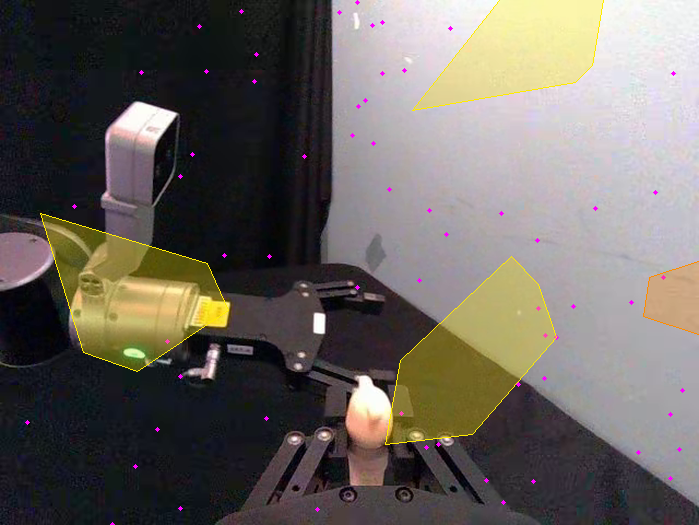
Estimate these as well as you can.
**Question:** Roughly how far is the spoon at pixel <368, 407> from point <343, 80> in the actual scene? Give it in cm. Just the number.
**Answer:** 80.4

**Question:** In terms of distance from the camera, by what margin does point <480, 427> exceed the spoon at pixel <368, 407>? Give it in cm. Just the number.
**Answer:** 28.0

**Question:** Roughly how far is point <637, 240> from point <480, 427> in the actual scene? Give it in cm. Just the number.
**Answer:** 22.5

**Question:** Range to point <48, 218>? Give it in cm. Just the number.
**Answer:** 75.7

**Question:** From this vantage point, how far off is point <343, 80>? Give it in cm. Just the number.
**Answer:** 83.5

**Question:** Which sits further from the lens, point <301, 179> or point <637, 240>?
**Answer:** point <301, 179>

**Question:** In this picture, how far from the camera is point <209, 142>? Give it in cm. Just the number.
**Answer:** 84.0

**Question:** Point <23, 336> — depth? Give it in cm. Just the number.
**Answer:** 28.2

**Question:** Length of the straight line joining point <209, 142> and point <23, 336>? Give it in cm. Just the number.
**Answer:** 62.8

